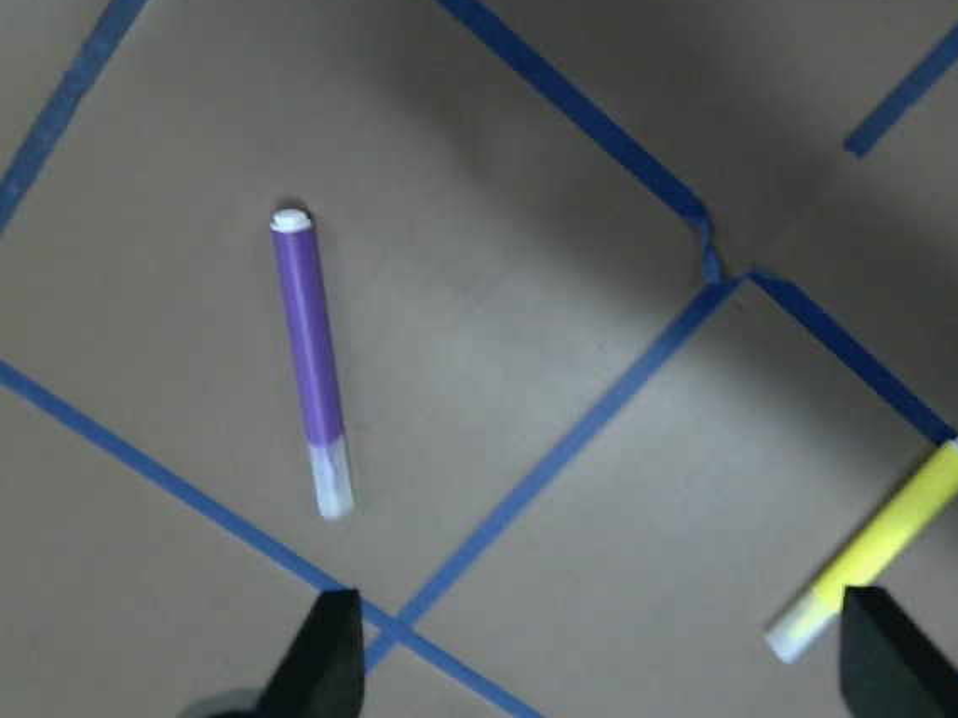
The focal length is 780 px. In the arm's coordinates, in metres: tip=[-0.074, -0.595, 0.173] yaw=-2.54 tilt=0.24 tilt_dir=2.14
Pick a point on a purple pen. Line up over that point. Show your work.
Purple pen: at (294, 233)
Spot straight below the gripper: (576, 314)
Offset right in the picture ≈ -0.109 m
Offset up in the picture ≈ 0.039 m
Picture right, in the arm's axes = (cos(yaw), sin(yaw)) = (cos(-2.54), sin(-2.54)) = (-0.824, -0.566)
Picture up, in the arm's axes = (-sin(yaw), cos(yaw)) = (0.566, -0.824)
Move = offset right × picture right + offset up × picture up = -0.109 × (-0.824, -0.566) + 0.039 × (0.566, -0.824) = (0.112, 0.030) m
Goal = tip + move = (-0.074, -0.595) + (0.112, 0.030) = (0.038, -0.565) m
Length of the move = √(0.112² + 0.030²) = 0.116 m
Lined up already (within 0.02 m)? 0.116 ≥ 0.02, so no
